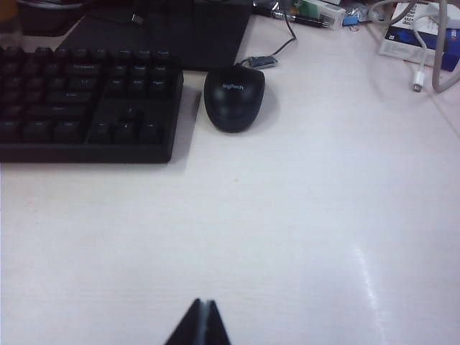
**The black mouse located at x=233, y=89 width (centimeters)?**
5.8 centimeters

